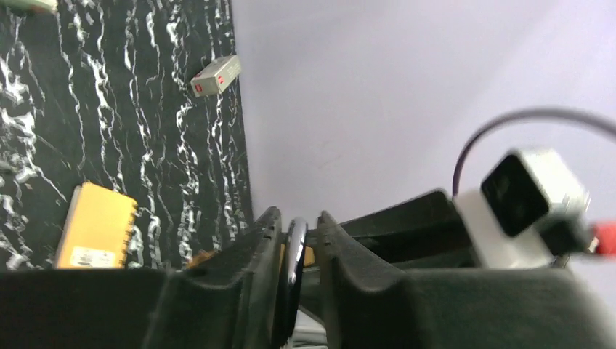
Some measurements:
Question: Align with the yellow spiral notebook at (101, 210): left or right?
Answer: Left, as far as I can tell.

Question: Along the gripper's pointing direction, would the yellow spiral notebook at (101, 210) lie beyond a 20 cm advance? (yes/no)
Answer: no

